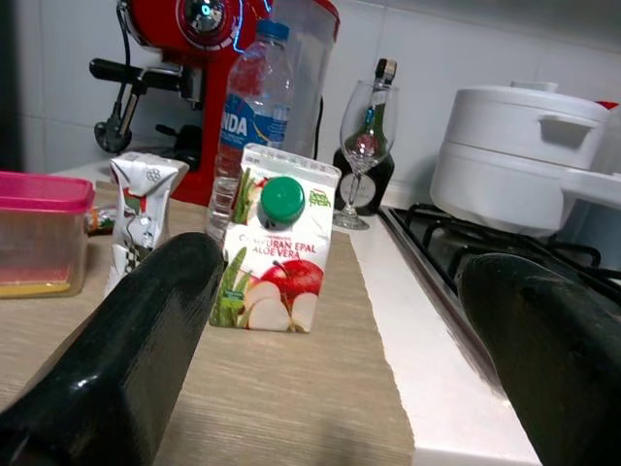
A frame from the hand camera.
From the camera, how far is the point at (60,287) (cm)? Number only.
Answer: 25.5
From the camera, how far is the point at (291,327) (cm)? Number only.
Answer: 26.5
From the camera, how far is the point at (17,313) (cm)? Number only.
Answer: 23.1
From the camera, how far is the point at (80,201) (cm)? Number only.
Answer: 24.6
